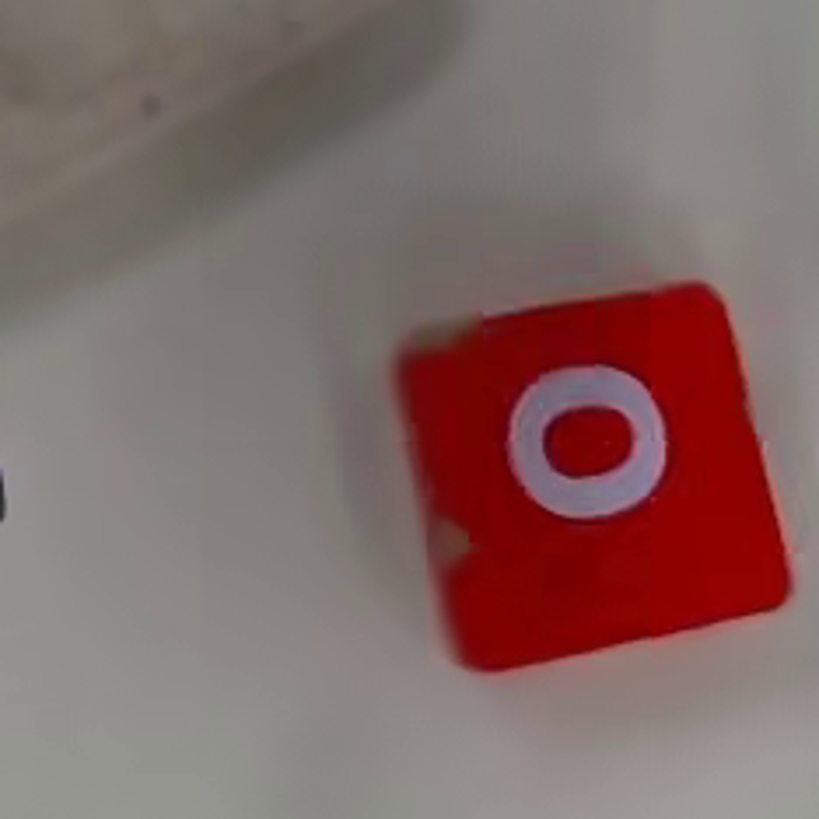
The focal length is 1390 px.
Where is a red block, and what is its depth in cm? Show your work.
Location: (586, 453)
Opposite edges: (555, 307), (628, 638)
Apparent size = √((628 − 555)² + (638 − 307)²) = 339 px
Actual size ≈ 3.2 cm
Depth = focal length × actual size ÷ apparent size = 1390 × 3.2 ÷ 339 = 13.1 cm
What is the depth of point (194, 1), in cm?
15.0
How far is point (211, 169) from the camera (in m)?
0.15
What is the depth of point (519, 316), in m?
0.13
